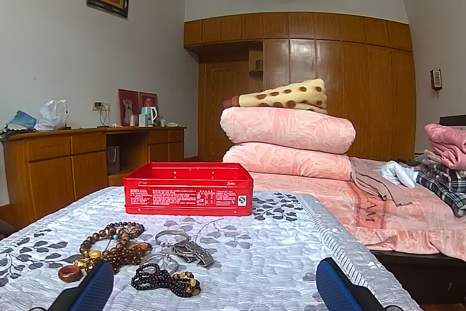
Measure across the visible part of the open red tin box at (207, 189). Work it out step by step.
Physical size ≈ 23.8 cm
Edges: (124, 189), (252, 189)
Apparent size = 252 - 124 = 128 px
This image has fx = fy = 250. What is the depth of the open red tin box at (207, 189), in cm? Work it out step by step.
Distance = focal length · physical size / apparent size = 250 · 23.8 / 128 = 46.5 cm
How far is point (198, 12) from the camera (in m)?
3.512
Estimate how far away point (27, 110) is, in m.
1.573
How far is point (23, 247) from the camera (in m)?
0.282
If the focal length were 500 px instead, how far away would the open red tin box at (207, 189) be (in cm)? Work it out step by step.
Distance = focal length · physical size / apparent size = 500 · 23.8 / 128 = 93.0 cm
